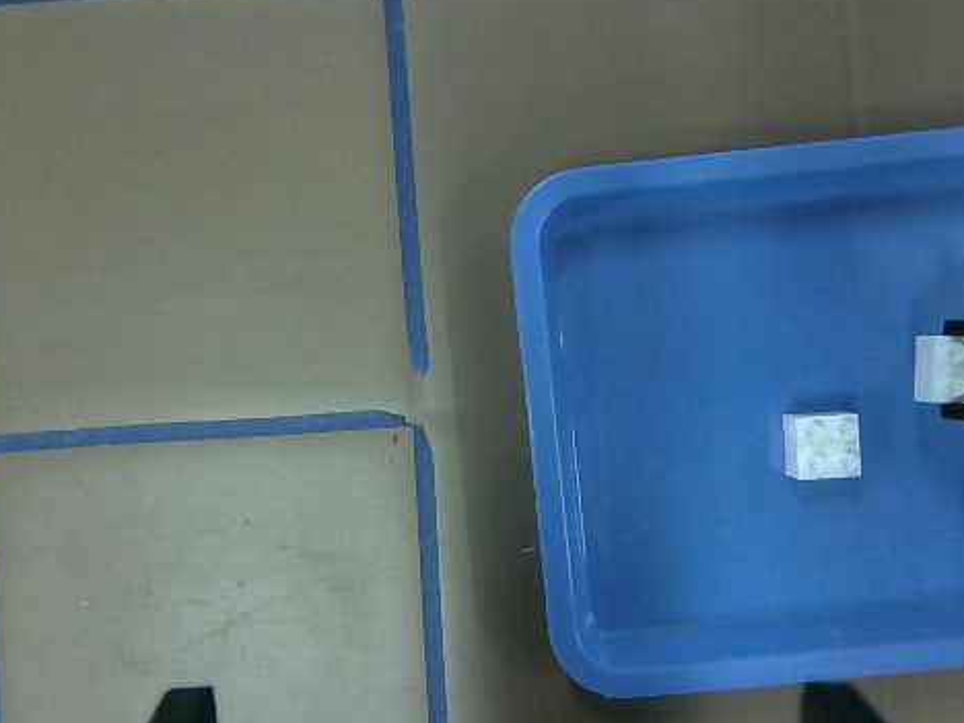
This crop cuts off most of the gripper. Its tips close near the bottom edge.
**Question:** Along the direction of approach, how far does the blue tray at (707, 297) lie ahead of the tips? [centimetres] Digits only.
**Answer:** 35.4

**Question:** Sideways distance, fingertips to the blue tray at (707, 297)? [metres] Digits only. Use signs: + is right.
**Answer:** +0.126

